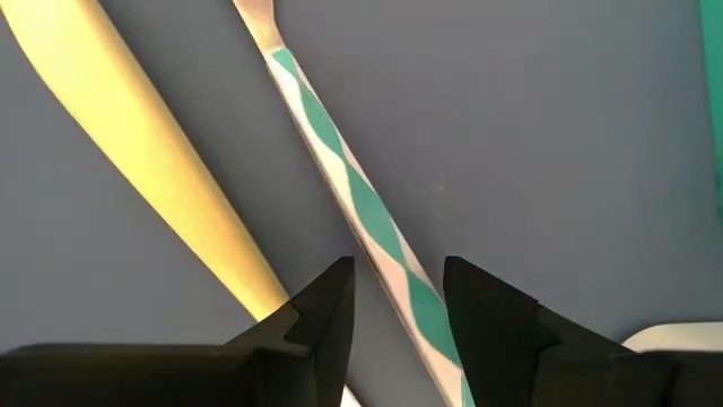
- Depth to the pale yellow utensil at (158, 170), please.
(A) 17.9 centimetres
(B) 9.1 centimetres
- B
- How much distance separates the camera from the green-and-white patterned utensil at (356, 209)?
(A) 10.5 centimetres
(B) 4.9 centimetres
(C) 1.1 centimetres
(D) 2.3 centimetres
- A
- What is the distance between the camera and the point at (207, 147)?
(A) 5.8 centimetres
(B) 10.1 centimetres
- B
- what is distance between the pale yellow utensil at (158, 170) and the green-and-white patterned utensil at (356, 209)
(A) 8.7 centimetres
(B) 14.5 centimetres
(C) 5.2 centimetres
(D) 24.1 centimetres
- C
- The point at (418, 363) and the point at (299, 18): which is further from the camera?
(A) the point at (418, 363)
(B) the point at (299, 18)
- A
- Tell me how far into the scene the point at (354, 166) sits, measured from the camera.
(A) 5.2 centimetres
(B) 10.5 centimetres
(C) 2.6 centimetres
(D) 1.3 centimetres
- B
- What distance separates the point at (417, 42) from the camera?
(A) 5.6 centimetres
(B) 10.3 centimetres
(C) 19.1 centimetres
(D) 35.4 centimetres
- B
